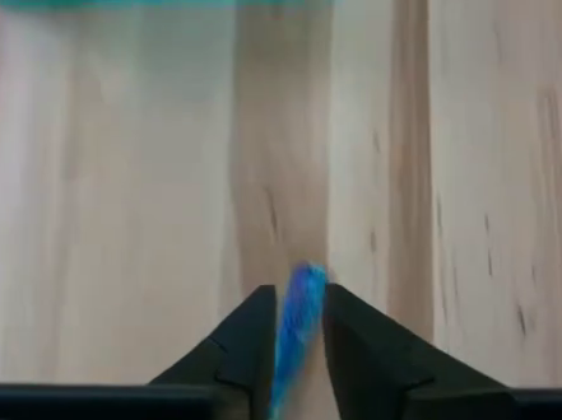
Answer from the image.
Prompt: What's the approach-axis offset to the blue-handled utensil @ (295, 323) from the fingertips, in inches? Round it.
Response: 2

